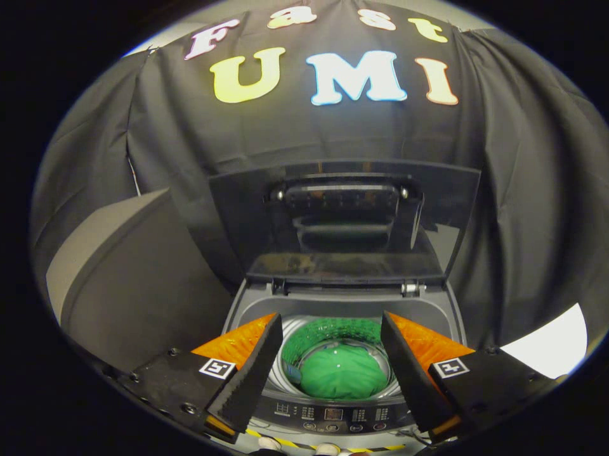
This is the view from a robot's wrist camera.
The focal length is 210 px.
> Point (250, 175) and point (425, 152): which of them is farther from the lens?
Point (425, 152)
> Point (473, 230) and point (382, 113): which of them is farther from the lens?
Point (473, 230)
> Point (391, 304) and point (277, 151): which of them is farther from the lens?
Point (277, 151)
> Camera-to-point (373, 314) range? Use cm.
28.8 centimeters
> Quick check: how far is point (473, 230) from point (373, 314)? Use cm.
83.8 centimeters
